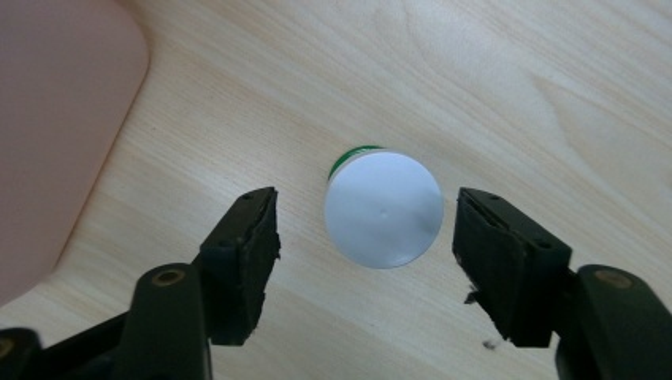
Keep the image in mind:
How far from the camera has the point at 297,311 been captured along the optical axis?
0.18 meters

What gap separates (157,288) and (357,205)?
0.07 meters

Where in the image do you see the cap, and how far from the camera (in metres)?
[384,209], 0.113 metres

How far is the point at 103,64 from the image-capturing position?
0.13 m

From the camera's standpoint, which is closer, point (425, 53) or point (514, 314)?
point (514, 314)

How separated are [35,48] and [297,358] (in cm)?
16.9

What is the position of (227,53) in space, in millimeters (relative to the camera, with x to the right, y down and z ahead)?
(-50, -63, 158)

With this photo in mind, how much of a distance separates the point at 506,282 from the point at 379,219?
0.154ft

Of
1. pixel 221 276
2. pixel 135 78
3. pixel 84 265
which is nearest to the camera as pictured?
pixel 221 276

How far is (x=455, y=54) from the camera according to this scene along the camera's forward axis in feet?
0.52

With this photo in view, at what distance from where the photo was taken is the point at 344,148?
16.5cm

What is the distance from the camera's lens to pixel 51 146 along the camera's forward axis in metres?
0.12

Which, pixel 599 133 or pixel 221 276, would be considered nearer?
pixel 221 276

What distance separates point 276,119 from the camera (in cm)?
16.3

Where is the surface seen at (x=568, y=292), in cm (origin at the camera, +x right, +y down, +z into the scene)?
(4.6, 2.1, 6.8)

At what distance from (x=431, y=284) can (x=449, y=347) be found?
37 mm

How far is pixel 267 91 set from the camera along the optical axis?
16.1cm

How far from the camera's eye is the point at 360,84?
0.16m
